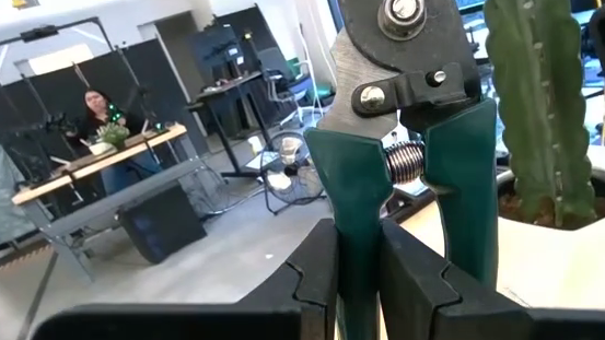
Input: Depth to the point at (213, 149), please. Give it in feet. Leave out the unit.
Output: 12.8
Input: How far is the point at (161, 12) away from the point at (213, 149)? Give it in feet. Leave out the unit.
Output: 6.3
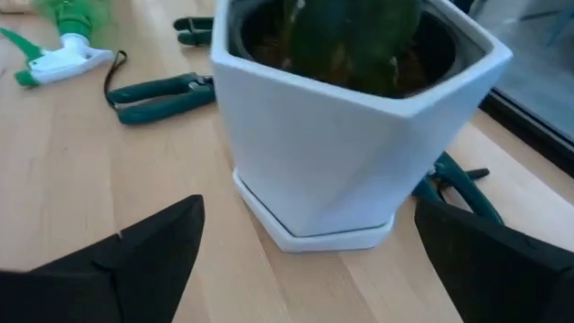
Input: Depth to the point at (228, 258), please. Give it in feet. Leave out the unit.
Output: 0.7
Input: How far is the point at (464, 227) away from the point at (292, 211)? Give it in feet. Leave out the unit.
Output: 0.4
